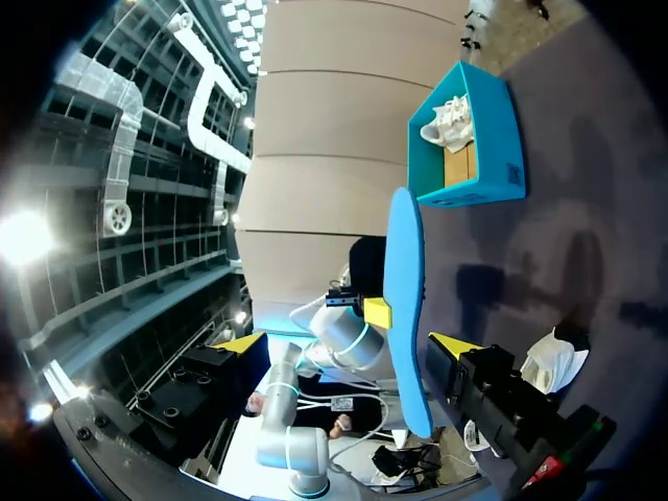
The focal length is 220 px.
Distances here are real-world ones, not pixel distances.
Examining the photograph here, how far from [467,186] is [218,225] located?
252.28 inches

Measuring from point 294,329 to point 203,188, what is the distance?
4524 mm

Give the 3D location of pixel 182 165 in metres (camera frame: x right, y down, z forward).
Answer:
(-3.620, -1.987, 3.449)

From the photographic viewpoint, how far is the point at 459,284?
0.586 meters

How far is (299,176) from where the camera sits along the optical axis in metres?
1.689

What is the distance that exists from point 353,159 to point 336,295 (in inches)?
68.68

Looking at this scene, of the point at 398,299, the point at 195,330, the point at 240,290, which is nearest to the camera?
the point at 398,299

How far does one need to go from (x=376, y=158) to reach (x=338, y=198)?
1.727 feet

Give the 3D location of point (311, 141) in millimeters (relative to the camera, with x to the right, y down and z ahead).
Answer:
(-316, -982, 1669)

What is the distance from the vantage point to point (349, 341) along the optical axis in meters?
0.439

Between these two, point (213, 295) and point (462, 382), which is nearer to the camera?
point (462, 382)

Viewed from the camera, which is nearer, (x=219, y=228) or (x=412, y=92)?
(x=412, y=92)

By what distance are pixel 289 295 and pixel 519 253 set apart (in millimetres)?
1832

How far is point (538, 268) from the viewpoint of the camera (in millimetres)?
301

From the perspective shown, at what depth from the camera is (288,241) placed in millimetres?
1612

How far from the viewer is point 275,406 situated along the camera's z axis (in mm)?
443

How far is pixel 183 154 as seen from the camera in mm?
3407

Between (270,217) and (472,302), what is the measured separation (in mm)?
1479

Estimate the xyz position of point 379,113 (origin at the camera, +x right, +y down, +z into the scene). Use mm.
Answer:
(258, -1210, 1556)

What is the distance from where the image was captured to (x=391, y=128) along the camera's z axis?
1.633m

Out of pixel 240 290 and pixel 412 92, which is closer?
pixel 412 92

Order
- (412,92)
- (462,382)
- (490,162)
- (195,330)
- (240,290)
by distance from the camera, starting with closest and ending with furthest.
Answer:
(462,382) → (490,162) → (412,92) → (195,330) → (240,290)

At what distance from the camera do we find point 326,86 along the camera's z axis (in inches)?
55.40
